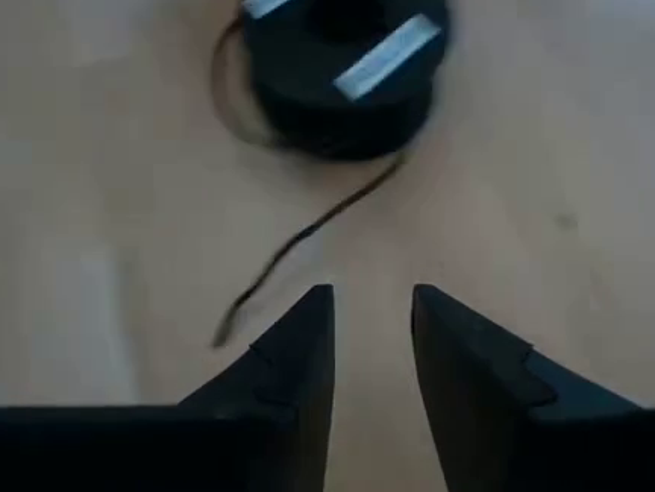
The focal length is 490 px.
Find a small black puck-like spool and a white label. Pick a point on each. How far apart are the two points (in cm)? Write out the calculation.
Small black puck-like spool: pixel (308, 41), depth ≈ 15.0 cm
White label: pixel (416, 34), depth ≈ 14.9 cm
Gap across the image ≈ 3.3 cm
Depth gap = 15.0 - 14.9 = 0.1 cm
Straight-line distance = √(gap across the image² + depth gap²) = √(3.3² + 0.1²) = 3.3 cm
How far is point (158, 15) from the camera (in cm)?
19.7
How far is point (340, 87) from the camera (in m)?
0.14
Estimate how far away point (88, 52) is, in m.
0.19
